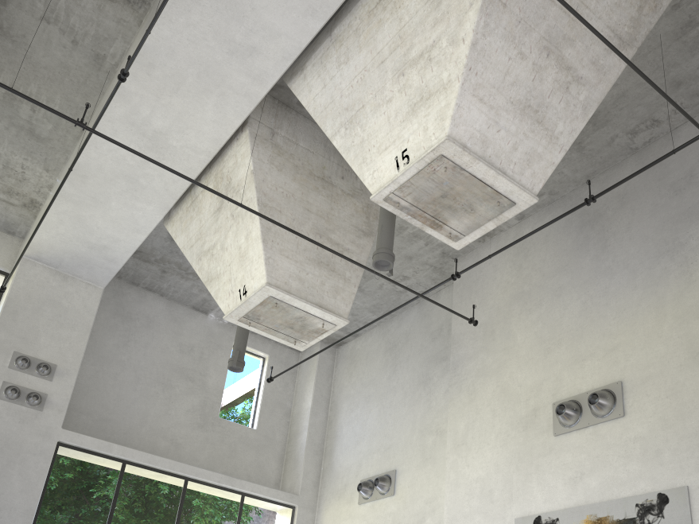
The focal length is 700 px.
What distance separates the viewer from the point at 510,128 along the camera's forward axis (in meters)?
6.50

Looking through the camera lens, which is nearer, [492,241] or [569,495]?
[569,495]

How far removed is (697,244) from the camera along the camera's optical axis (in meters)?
8.17

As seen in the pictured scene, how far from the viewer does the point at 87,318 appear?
40.2 feet

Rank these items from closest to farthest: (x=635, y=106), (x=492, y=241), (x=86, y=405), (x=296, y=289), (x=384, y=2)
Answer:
(x=384, y=2)
(x=296, y=289)
(x=635, y=106)
(x=492, y=241)
(x=86, y=405)

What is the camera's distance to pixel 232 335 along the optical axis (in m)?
14.8

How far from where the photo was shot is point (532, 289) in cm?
1020

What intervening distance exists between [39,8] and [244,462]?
8559mm

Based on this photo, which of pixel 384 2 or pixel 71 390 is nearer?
pixel 384 2

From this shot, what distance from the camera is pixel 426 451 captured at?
11270 mm

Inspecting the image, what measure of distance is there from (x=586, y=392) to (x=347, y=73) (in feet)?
15.4

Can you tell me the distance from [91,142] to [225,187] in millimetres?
1860

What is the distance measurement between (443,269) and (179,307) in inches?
218

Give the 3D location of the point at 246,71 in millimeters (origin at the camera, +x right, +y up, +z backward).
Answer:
(-1158, 2122, -8361)

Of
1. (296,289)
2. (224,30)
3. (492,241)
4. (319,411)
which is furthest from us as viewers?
(319,411)

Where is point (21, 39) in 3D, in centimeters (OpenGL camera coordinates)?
(-408, 273, -933)

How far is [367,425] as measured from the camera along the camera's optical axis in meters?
13.0

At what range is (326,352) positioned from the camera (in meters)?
15.1

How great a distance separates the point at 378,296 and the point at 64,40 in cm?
668

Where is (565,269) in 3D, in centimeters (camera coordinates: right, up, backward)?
(302, -11, -981)

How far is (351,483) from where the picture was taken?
12.7 m

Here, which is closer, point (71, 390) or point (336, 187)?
point (336, 187)

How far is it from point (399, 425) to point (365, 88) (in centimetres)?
675
